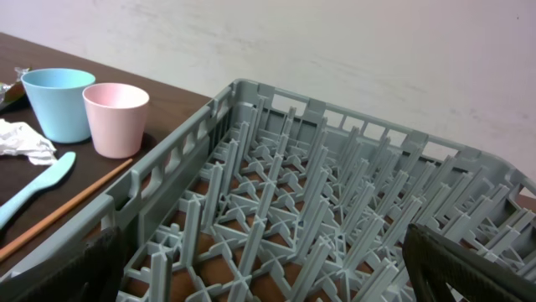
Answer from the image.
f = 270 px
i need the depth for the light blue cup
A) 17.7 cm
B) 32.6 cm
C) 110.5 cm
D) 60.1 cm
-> B)
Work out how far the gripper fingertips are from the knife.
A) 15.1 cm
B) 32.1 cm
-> B)
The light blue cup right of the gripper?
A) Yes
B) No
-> B)
